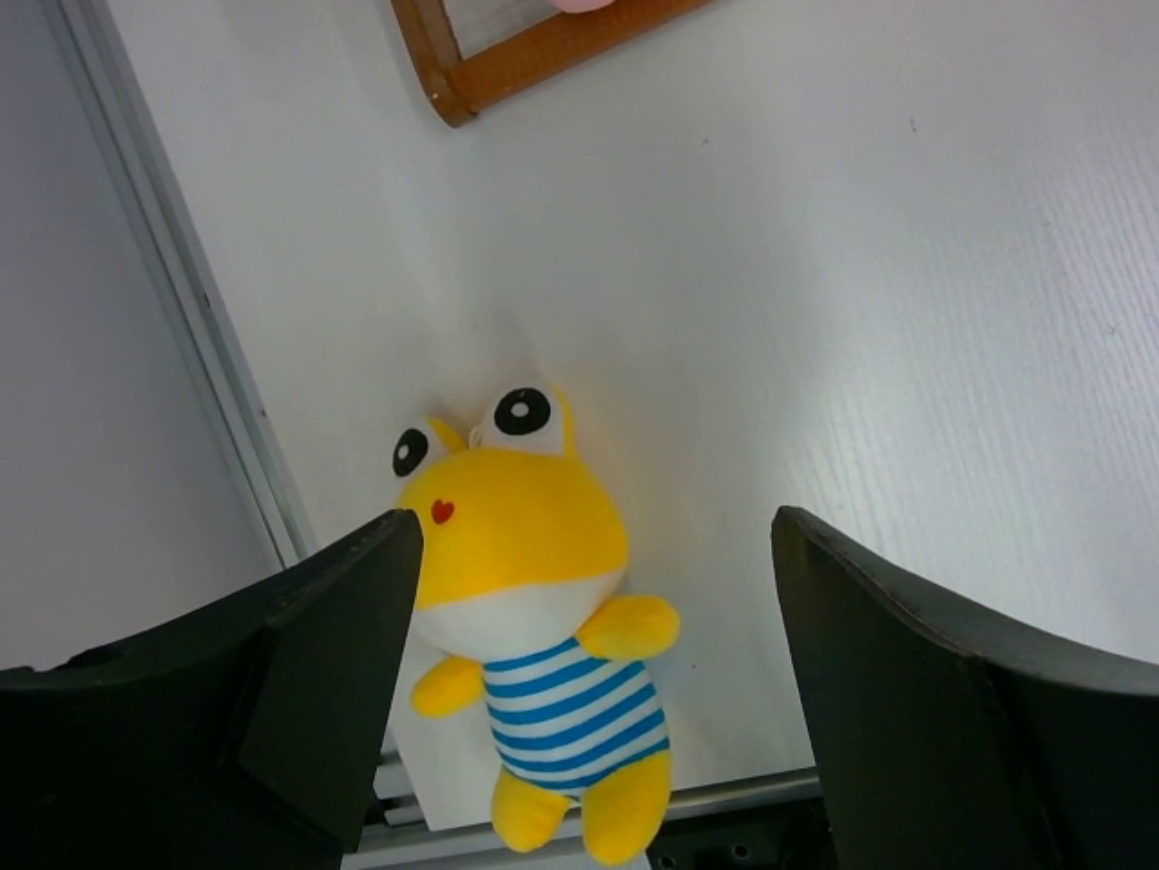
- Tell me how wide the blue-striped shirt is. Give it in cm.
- 7 centimeters.
